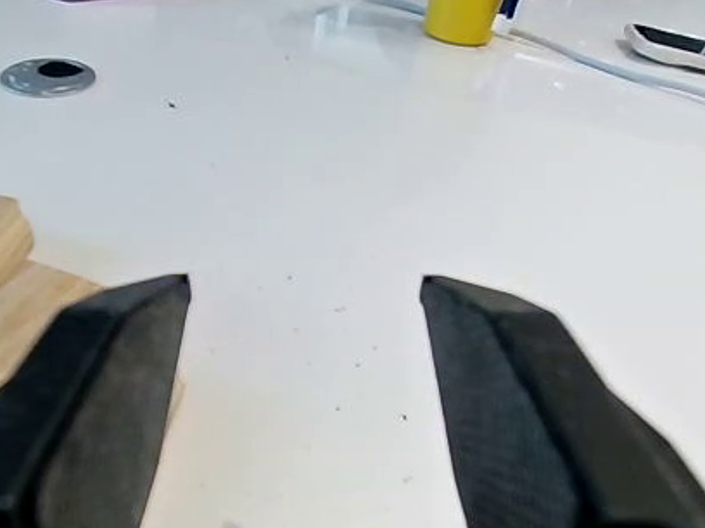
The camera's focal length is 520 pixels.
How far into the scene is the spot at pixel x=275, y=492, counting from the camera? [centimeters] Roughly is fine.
16 centimeters

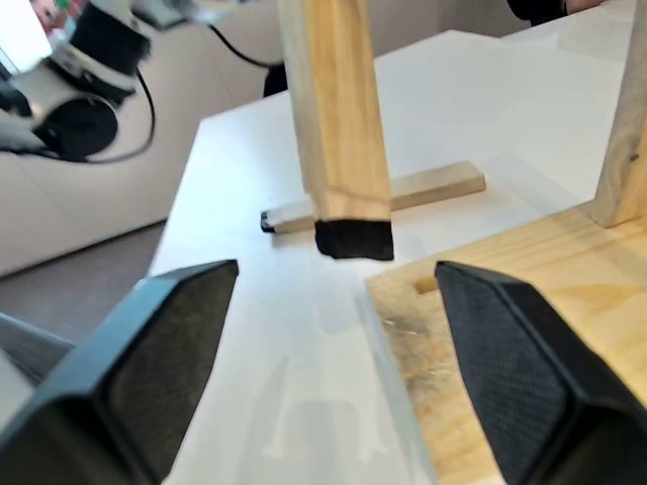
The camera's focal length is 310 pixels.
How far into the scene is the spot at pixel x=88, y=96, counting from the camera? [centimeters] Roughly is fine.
28 centimeters

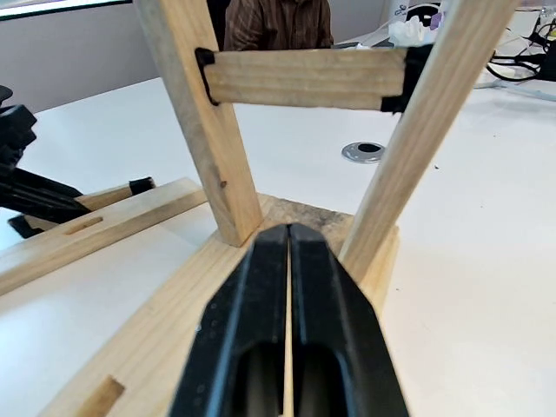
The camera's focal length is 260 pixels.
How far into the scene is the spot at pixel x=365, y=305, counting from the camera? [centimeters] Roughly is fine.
6 centimeters

